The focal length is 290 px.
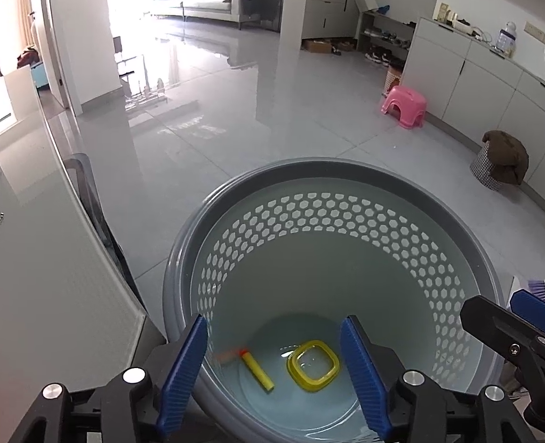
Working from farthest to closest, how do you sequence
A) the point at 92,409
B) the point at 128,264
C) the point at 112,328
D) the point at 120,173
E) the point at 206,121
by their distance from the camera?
1. the point at 206,121
2. the point at 120,173
3. the point at 128,264
4. the point at 112,328
5. the point at 92,409

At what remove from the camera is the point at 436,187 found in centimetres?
146.7

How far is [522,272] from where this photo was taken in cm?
110.6

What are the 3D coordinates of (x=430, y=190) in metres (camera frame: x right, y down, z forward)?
(0.874, -0.187, 1.438)

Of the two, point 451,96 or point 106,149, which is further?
point 451,96

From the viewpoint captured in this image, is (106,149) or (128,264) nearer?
(128,264)

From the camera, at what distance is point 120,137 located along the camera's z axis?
159.2cm

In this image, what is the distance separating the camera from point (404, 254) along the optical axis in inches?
11.66

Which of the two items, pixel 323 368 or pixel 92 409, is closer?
pixel 92 409

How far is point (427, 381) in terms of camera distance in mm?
65

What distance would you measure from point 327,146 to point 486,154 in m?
1.082

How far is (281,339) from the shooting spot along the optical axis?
0.386 meters

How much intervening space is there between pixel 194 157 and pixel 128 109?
90.1 cm

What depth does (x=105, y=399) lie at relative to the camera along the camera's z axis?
5.7cm

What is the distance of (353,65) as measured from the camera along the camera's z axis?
2795 mm

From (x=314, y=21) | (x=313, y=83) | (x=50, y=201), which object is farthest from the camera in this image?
(x=314, y=21)

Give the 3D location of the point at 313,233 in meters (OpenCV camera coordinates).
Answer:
(0.046, 0.013, 0.326)

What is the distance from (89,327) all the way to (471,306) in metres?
0.199

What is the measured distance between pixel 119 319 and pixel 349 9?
4.226 metres

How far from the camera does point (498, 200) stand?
4.853 ft

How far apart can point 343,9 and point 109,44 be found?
2.860m

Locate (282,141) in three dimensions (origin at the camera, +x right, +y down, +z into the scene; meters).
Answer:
(0.058, -0.456, 1.607)

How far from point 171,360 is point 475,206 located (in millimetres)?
1796
